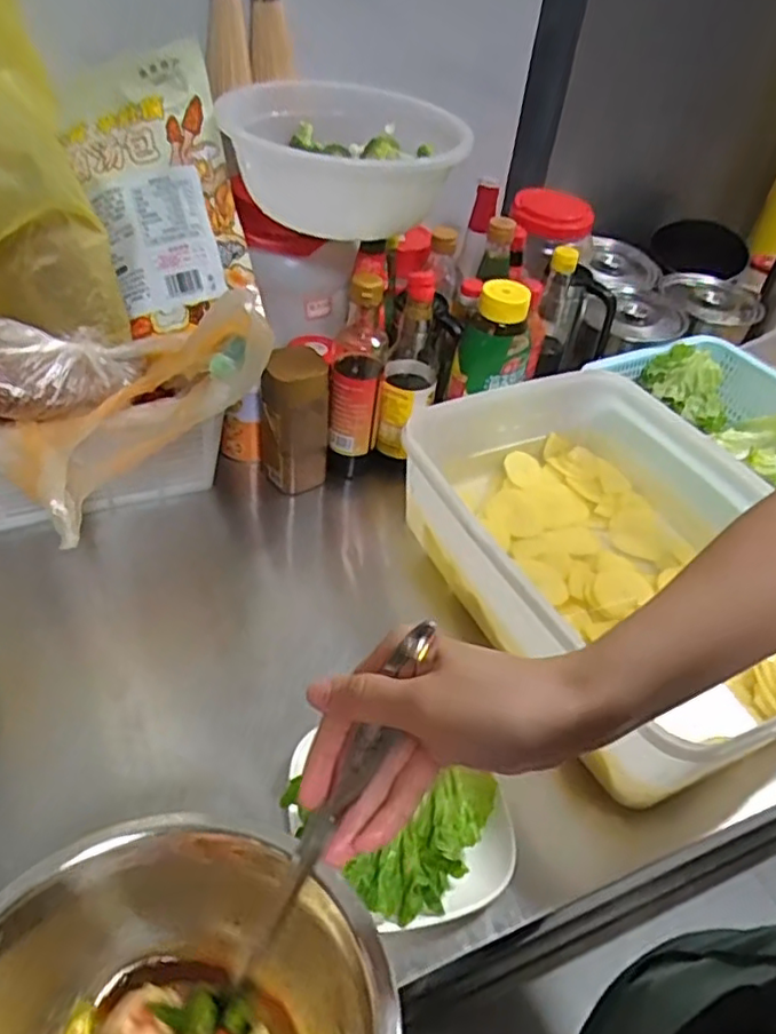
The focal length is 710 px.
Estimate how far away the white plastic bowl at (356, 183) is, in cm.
78.1
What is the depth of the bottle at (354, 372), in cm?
81.9
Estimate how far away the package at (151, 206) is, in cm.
76.9
